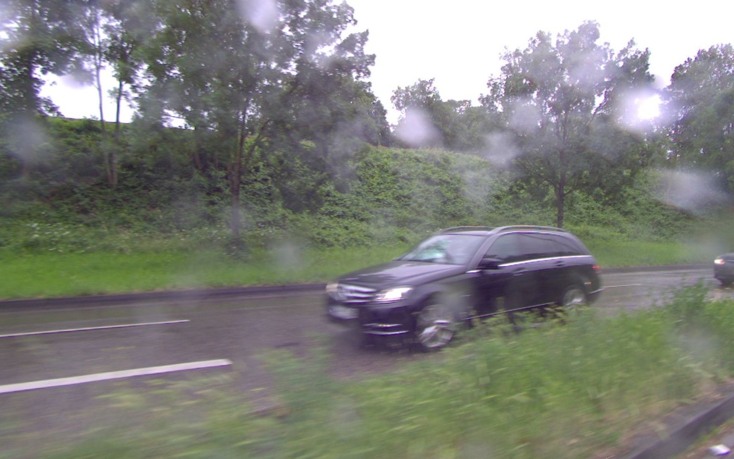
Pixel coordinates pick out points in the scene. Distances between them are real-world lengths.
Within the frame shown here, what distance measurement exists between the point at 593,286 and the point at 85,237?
14852 mm

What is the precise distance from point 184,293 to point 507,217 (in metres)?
22.2

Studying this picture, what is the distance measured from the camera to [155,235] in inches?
656

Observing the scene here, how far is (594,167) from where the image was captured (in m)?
20.4

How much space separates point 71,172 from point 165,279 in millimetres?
12416

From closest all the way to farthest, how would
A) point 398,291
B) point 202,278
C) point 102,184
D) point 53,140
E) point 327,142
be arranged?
point 398,291
point 202,278
point 327,142
point 102,184
point 53,140

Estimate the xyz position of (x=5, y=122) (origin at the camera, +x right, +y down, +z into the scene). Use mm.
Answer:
(-14547, -4140, 18478)

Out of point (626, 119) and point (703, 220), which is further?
point (703, 220)

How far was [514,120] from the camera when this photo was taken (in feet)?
65.8

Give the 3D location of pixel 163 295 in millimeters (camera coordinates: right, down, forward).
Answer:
(-4493, 1402, 10411)

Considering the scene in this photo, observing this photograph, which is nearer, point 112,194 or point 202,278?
point 202,278

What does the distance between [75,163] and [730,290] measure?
73.9 feet

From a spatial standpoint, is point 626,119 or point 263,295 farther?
point 626,119

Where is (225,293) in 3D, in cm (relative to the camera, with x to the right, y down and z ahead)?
(-335, 145, 1116)

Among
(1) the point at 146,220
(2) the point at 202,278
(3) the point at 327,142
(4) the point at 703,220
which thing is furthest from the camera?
(4) the point at 703,220

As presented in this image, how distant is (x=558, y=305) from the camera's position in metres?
5.68

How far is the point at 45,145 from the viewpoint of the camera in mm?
20461

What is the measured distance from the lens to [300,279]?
1229 cm

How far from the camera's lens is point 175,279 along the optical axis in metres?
10.9

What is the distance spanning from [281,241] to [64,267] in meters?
8.25

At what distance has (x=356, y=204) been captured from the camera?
24.6 m

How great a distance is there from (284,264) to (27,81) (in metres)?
12.8

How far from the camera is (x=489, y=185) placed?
3093cm
